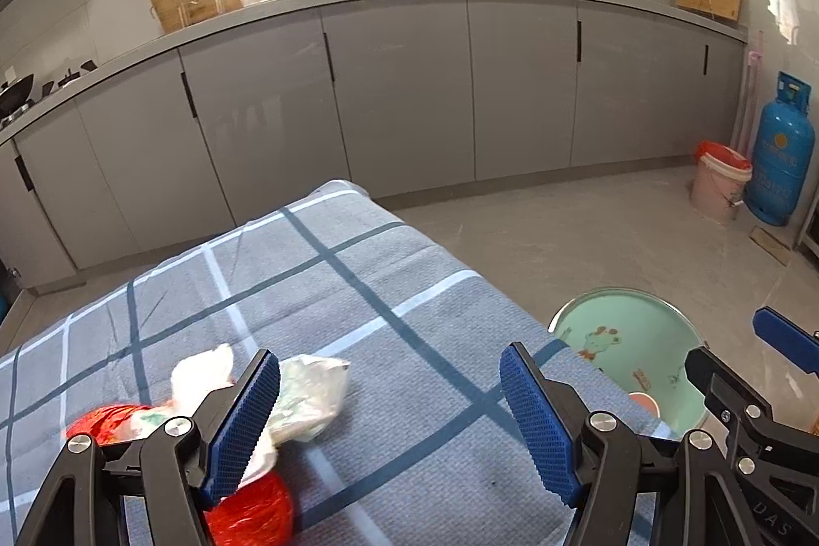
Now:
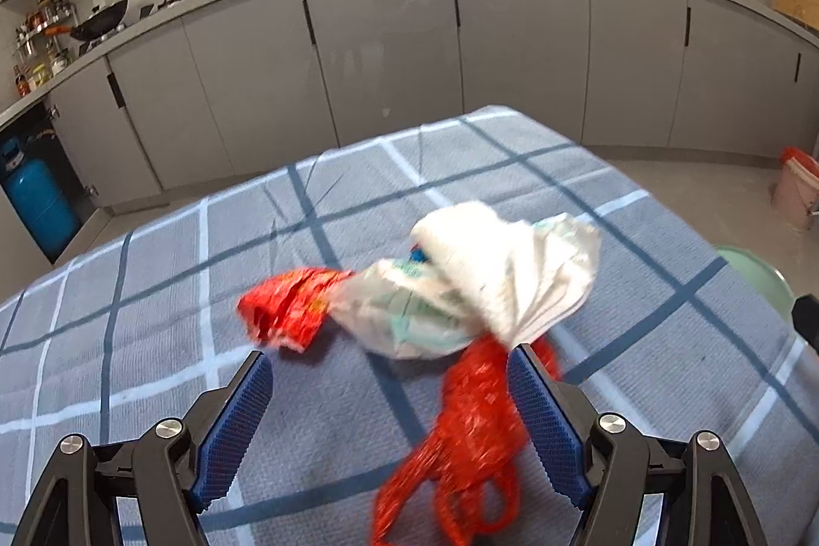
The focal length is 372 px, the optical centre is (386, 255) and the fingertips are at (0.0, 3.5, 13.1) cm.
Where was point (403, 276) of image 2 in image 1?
[149, 427]
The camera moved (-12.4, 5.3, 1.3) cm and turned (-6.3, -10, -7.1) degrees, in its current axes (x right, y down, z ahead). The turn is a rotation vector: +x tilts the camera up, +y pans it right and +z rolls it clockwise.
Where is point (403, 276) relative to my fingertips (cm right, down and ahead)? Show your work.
In image 1: (149, 427)
Lens distortion: too large to triangulate
Estimated depth ≈ 17.8 cm
Right of the camera = (x − centre x) × depth / focal length = (403 − 386) × 17.8 / 372 = 0.8 cm
Down from the camera = (y − centre y) × depth / focal length = (276 − 255) × 17.8 / 372 = 1.0 cm
Offset = (right, down, depth) − fingertips = (0.8, 1.0, 17.8) − (0.0, 3.5, 13.1) = (0.8, -2.5, 4.7) cm
Between the fingers? no
